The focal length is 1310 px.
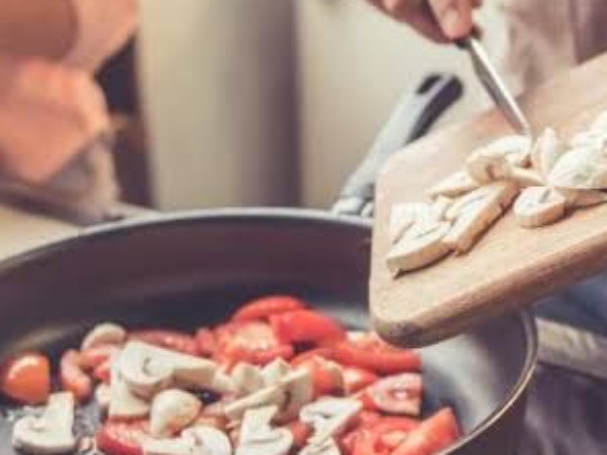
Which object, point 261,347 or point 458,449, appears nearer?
point 458,449

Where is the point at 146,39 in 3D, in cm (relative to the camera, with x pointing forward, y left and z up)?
(278, 33, 40)

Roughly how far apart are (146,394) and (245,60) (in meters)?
2.17

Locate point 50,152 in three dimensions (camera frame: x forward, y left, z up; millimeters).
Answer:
(1635, 310, 92)

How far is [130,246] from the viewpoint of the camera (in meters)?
1.06

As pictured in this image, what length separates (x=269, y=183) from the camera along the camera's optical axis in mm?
3206

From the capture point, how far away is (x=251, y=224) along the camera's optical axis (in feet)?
3.48

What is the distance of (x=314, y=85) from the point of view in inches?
116

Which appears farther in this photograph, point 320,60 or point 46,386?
point 320,60

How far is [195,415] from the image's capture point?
88 cm

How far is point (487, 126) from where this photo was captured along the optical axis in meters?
0.96

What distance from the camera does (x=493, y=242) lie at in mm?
777

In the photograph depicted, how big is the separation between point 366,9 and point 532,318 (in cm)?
202

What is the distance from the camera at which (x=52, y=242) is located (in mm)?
1026

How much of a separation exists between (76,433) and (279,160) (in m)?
2.33

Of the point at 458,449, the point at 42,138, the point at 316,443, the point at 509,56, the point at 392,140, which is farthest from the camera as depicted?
the point at 42,138

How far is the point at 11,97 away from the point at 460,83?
74 centimetres

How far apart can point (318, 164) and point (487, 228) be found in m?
2.28

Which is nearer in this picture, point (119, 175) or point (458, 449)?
point (458, 449)

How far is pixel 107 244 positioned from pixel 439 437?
35 cm

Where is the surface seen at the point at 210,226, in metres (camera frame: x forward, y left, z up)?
(1.06, 0.07, 0.00)

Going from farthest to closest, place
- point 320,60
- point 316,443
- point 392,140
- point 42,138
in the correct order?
point 320,60
point 42,138
point 392,140
point 316,443

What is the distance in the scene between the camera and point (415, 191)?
35.5 inches
